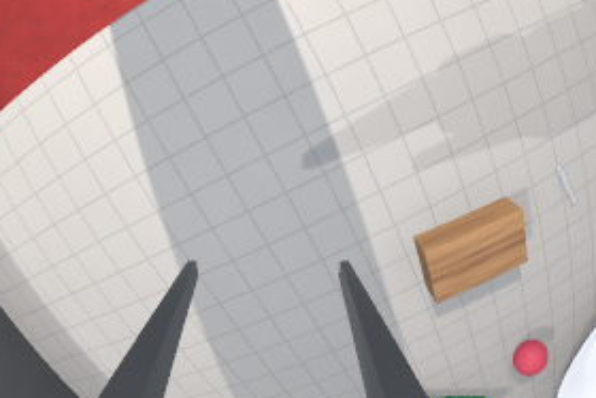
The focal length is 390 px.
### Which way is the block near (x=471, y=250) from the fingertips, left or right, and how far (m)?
right by 0.134 m

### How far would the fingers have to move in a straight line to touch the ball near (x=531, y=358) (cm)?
around 27.5 cm

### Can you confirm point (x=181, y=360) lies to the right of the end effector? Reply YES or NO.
NO

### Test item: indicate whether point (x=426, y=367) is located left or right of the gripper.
right

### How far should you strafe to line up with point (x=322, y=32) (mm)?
right by 31 mm

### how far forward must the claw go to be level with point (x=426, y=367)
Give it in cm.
around 8.2 cm

